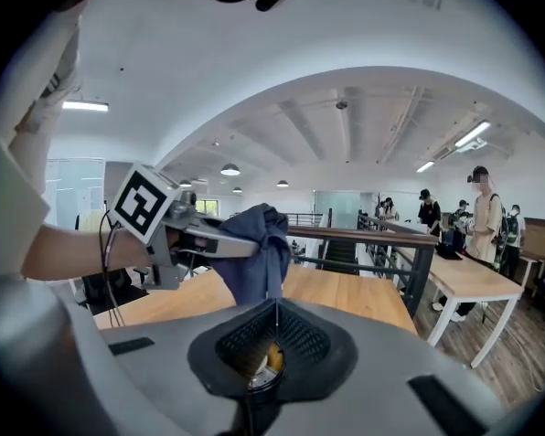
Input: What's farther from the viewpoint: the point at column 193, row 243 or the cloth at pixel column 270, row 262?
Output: cloth at pixel column 270, row 262
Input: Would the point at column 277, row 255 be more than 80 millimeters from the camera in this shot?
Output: yes
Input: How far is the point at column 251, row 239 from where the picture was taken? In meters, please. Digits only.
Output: 0.185
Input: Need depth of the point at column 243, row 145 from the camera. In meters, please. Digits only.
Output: 4.156
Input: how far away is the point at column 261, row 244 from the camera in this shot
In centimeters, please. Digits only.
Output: 18.5
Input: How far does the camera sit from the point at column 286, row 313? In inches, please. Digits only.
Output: 3.2
